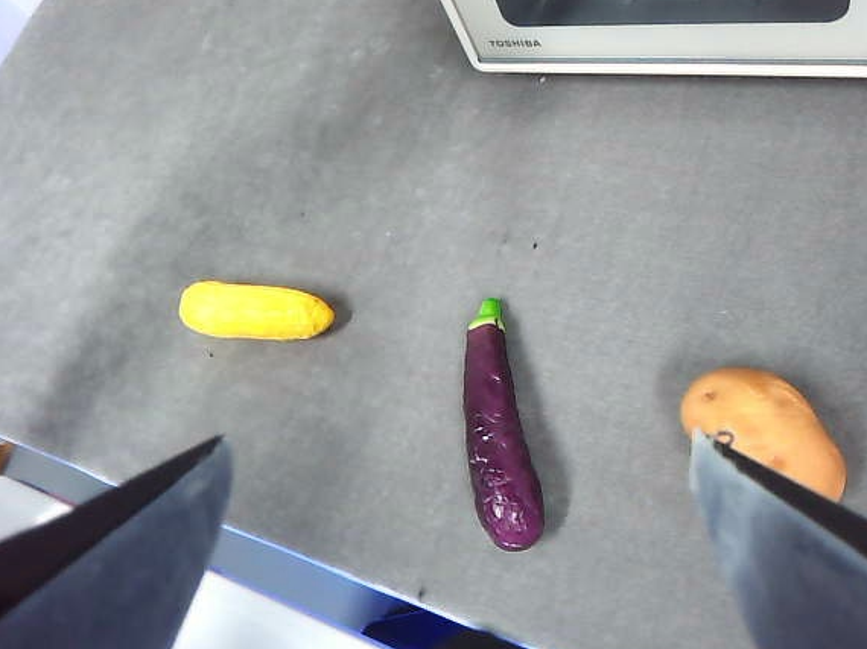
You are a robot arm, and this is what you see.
If the brown potato tows the eggplant behind it, which way is the pair heading in the image, right or left? right
Suppose the gripper grabbed at its current spot and missed the brown potato; from the camera's view, was the brown potato to the left or right of the miss? right
